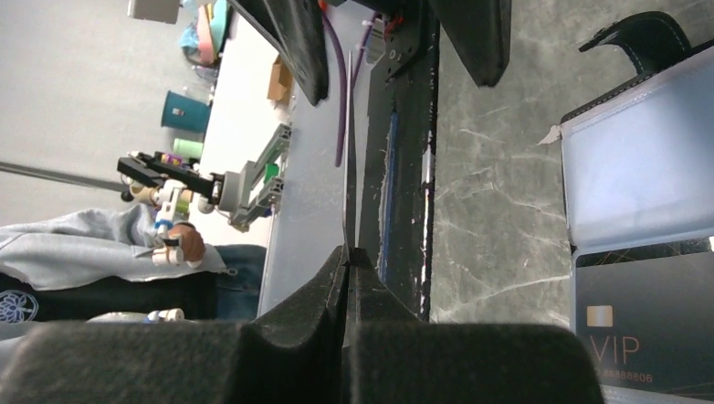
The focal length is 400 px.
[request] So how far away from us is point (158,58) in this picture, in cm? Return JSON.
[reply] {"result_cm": 282.3}
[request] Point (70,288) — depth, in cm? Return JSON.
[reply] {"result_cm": 96.2}
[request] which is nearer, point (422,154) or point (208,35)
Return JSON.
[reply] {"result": "point (422,154)"}
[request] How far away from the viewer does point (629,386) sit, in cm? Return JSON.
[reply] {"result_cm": 14.2}
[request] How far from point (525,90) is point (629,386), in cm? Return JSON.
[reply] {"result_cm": 17.7}
